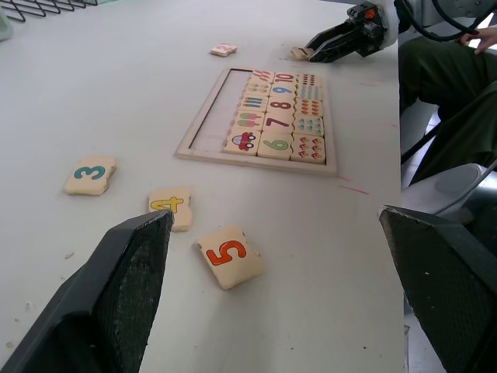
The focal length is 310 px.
What distance separates the puzzle board at 207,141 from the camera? Reply in plain English. Answer: 26.2 centimetres or so.
Please report the distance between the lens and the tile at 234,262. Reply in plain English. Answer: Close to 16.7 centimetres.
Would a 1 centimetre slot accommodate the tile at 234,262 widthwise? Answer yes or no. Answer: No.
What is the direct line distance between the puzzle board at 207,141 and the tile at 234,262? Reply in plain English. Answer: It comes to 12.7 centimetres.
